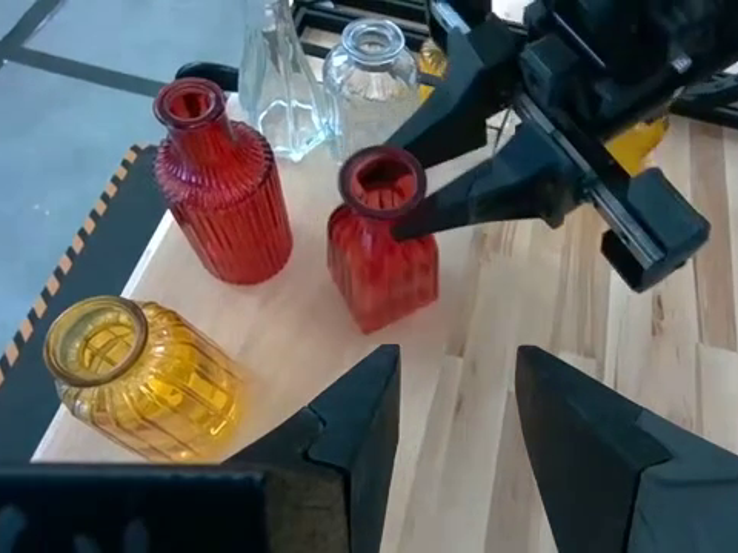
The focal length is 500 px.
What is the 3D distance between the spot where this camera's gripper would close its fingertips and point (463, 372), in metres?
0.353

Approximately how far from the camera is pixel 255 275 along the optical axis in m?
0.315

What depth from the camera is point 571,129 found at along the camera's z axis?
0.203 m

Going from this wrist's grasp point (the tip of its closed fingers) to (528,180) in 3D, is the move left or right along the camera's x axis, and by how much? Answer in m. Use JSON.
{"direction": "right", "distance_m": 0.045}

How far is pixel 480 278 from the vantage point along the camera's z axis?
1.608 ft

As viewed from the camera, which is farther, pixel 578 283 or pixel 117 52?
pixel 117 52

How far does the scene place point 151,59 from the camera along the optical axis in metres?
1.787

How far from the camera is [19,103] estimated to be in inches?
67.00

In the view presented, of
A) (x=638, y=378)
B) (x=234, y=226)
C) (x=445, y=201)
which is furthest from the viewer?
(x=638, y=378)

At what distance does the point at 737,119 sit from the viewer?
57.4cm

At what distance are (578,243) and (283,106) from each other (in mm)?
331

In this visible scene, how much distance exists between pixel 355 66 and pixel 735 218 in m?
0.486

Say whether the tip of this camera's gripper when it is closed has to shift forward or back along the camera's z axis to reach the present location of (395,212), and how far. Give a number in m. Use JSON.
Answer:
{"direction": "forward", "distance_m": 0.103}

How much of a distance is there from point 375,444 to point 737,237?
1.980 feet

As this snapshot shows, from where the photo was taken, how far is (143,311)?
0.218 m

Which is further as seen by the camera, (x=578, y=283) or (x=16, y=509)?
(x=578, y=283)

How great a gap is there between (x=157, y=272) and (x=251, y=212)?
10.1 cm

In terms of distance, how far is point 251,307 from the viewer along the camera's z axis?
12.49 inches

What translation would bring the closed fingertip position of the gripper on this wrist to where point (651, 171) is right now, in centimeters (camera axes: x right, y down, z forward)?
(8.3, -5.9, 6.7)

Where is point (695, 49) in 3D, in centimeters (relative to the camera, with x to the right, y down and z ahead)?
(13.4, -9.3, 19.0)

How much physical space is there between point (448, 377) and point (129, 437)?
0.287 metres

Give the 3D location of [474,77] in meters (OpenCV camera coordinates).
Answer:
(0.046, -0.086, 0.213)

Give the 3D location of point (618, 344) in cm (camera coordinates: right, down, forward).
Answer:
(24.2, 6.6, 45.8)

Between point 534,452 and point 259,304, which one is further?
point 259,304

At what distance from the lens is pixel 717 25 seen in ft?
0.616

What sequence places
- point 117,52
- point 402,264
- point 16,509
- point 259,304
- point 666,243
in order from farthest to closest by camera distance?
point 117,52 → point 259,304 → point 402,264 → point 666,243 → point 16,509

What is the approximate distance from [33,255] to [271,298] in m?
1.420
